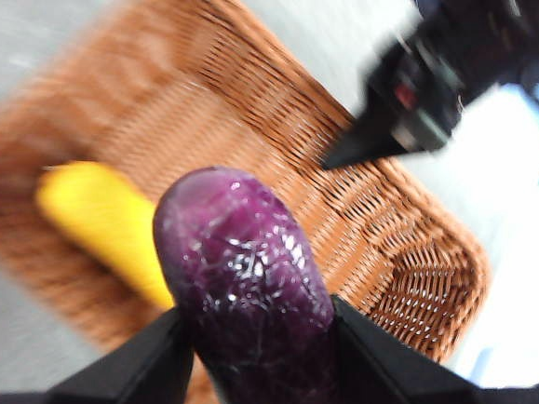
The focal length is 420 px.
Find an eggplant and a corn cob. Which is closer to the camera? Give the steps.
Eggplant: pixel (247, 308), depth ≈ 9.9 cm
Corn cob: pixel (107, 219), depth ≈ 27.3 cm
Depths: 9.9 < 27.3
Answer: eggplant
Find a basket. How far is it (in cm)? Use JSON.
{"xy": [237, 140], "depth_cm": 34.5}
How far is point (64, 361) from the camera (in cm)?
30.1
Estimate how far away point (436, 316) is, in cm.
32.6
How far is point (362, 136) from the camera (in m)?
0.270
